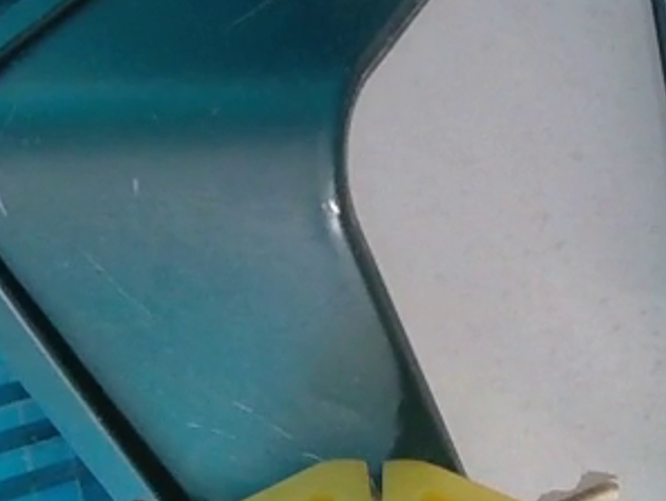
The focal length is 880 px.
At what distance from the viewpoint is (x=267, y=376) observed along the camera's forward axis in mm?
115

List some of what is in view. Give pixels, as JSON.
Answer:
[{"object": "thin metal key", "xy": [582, 486]}]

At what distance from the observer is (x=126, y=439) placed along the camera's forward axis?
14.0cm

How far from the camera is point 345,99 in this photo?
0.091 metres

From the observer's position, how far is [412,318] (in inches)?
4.09

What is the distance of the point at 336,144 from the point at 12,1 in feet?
2.010

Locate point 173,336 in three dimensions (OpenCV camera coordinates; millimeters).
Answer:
(-21, 11, 119)

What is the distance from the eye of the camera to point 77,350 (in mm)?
132

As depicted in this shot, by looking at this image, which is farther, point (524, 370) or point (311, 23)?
point (524, 370)

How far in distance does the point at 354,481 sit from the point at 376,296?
0.021 metres

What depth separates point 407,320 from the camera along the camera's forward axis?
0.103m

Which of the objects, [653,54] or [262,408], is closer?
[262,408]

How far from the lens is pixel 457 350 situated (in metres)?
0.115

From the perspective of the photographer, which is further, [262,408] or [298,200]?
[262,408]

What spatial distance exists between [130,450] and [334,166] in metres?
0.072

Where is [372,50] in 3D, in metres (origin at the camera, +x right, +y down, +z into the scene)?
(0.004, -0.022, 0.095)

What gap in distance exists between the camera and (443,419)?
112 mm
